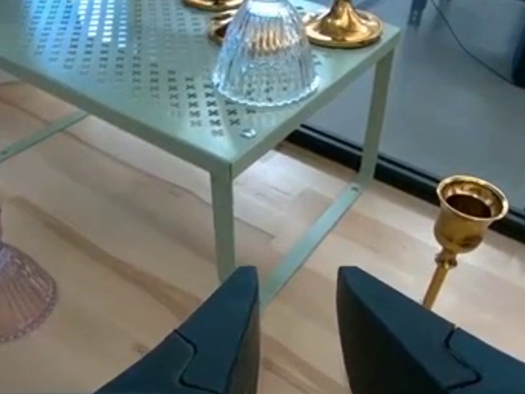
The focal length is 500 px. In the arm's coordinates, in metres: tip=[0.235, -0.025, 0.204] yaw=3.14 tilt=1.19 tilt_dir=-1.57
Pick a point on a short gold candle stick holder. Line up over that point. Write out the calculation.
Short gold candle stick holder: at (347, 28)
Spot straight below the gripper: below the image
Gap right in the image ~ 0.053 m
Gap up in the image ~ 0.297 m
Image right, in the arm's axes = (cos(yaw), sin(yaw)) = (cos(3.14), sin(3.14)) = (-1.000, 0.002)
Image up, in the arm's axes = (-sin(yaw), cos(yaw)) = (-0.002, -1.000)
Move = gap right * image right + gap up * image up = 0.053 * (-1.000, 0.002) + 0.297 * (-0.002, -1.000) = (-0.054, -0.297) m
Target = tip + move = (0.235, -0.025) + (-0.054, -0.297) = (0.181, -0.322) m
Distance to move = sqrt((-0.054)**2 + (-0.297)**2) = 0.302 m
Lined up already (within 0.02 m)? 0.302 >= 0.02, so no
